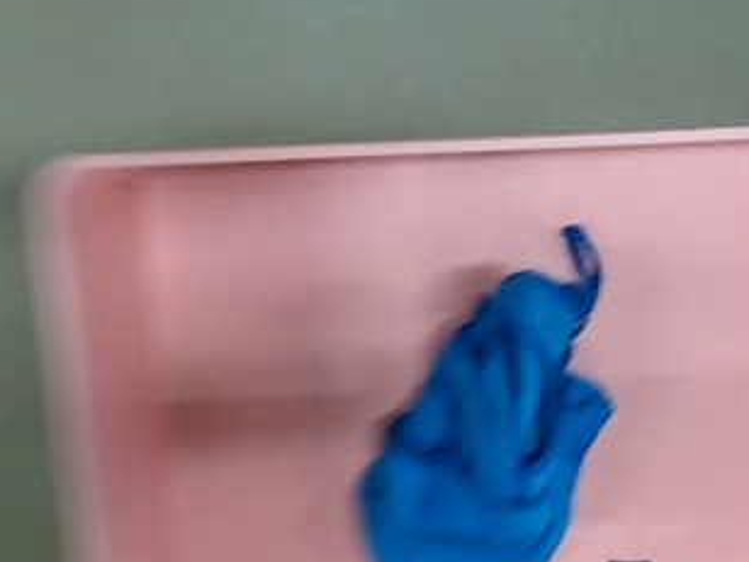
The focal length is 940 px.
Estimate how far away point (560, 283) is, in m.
0.36
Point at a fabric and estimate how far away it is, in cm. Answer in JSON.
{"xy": [468, 490], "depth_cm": 37.9}
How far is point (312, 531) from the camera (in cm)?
40.5
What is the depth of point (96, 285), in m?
0.32
